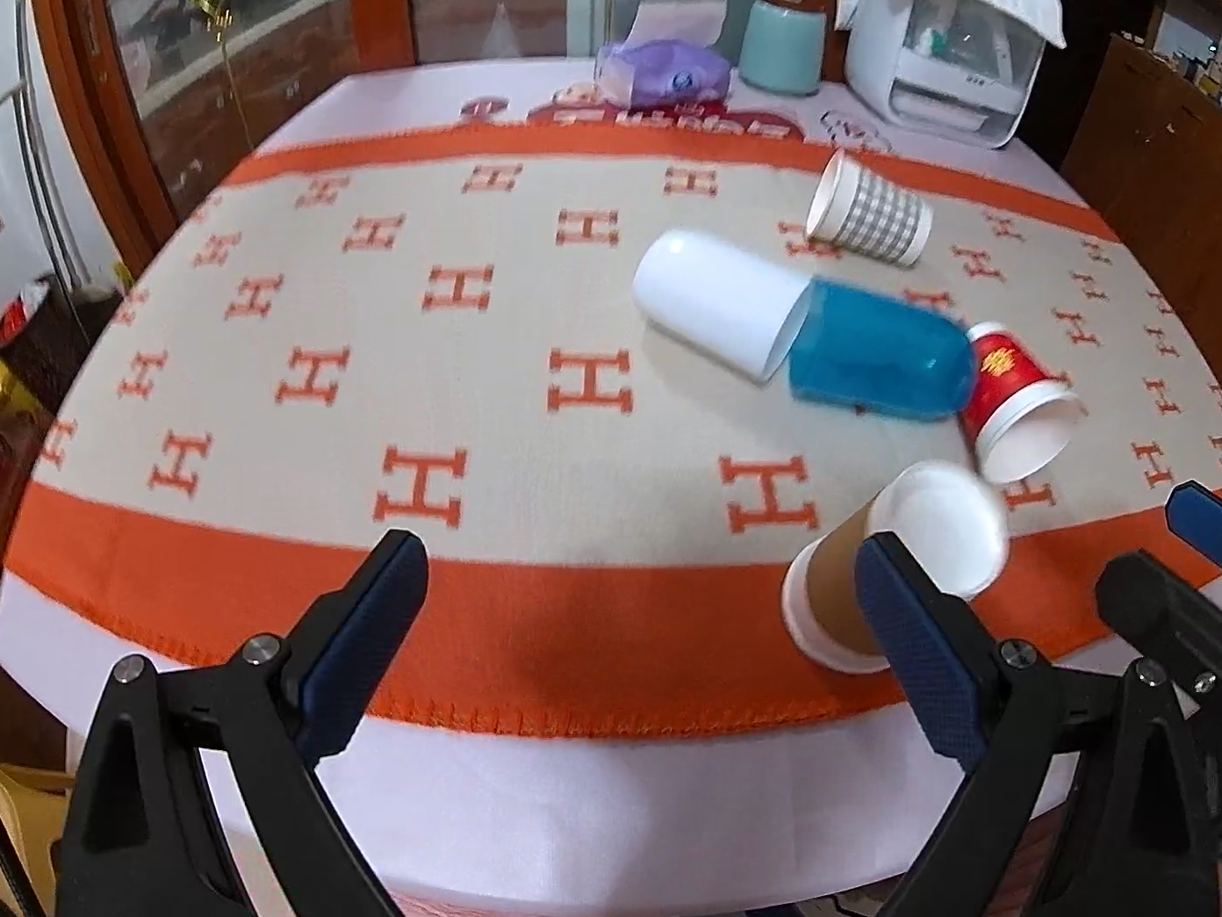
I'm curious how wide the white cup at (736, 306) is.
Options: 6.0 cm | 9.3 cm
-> 6.0 cm
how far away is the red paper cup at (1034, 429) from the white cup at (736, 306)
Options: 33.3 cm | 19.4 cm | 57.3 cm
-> 19.4 cm
